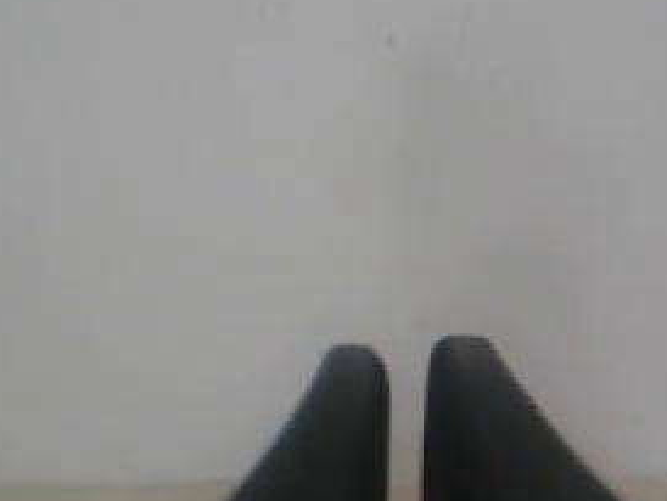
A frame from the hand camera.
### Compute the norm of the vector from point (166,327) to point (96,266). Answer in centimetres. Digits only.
5.5

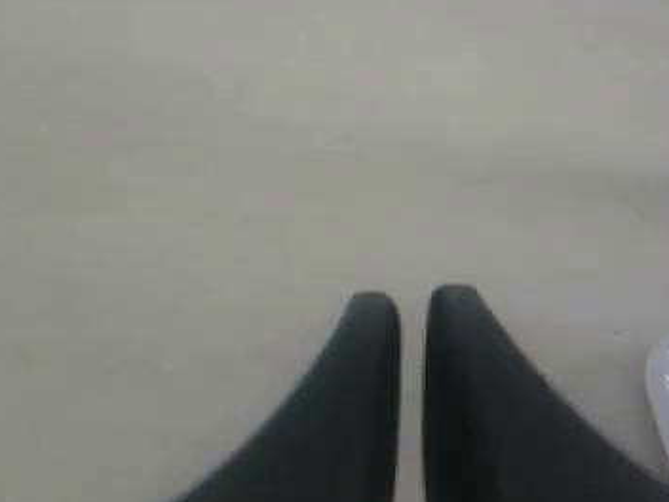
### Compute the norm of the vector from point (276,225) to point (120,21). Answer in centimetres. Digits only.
20.7

